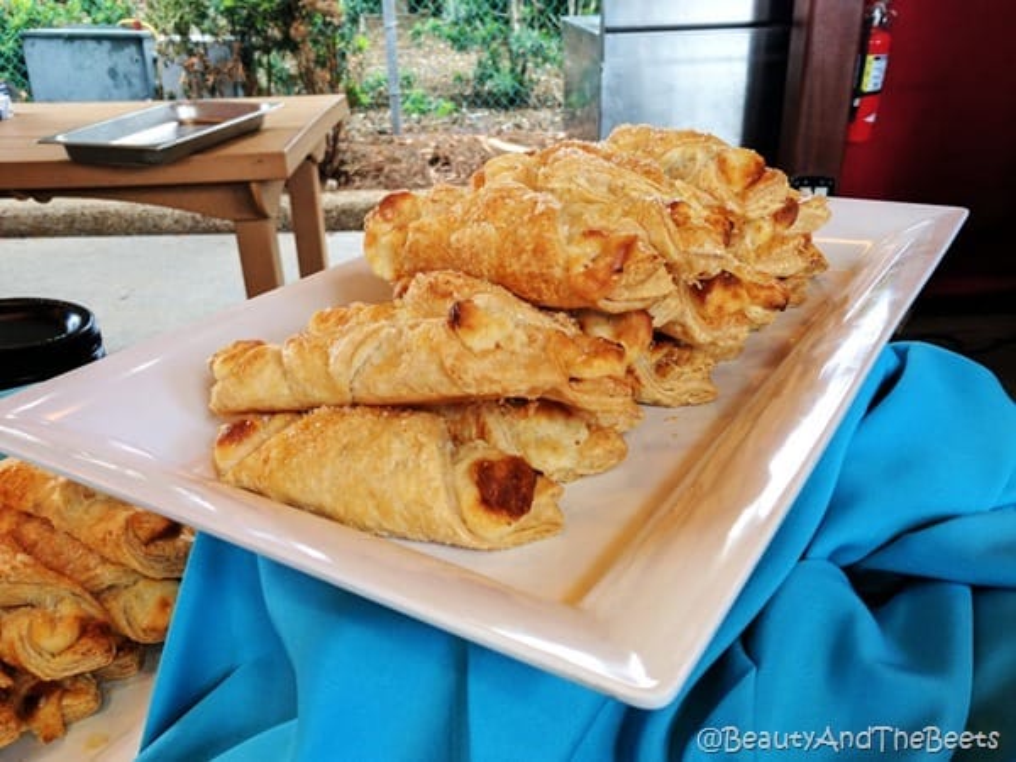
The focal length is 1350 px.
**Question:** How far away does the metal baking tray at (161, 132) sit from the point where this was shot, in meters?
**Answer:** 2.643 meters.

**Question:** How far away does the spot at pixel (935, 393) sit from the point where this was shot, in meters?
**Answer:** 1.656 meters.

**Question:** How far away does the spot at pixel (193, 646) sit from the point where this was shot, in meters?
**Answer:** 1.558 meters.

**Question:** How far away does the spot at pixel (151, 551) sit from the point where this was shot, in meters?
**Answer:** 1.599 meters.

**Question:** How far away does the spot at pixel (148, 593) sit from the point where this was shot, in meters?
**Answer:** 1.631 meters.

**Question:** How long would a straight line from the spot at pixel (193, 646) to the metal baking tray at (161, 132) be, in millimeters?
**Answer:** 1380 millimeters.

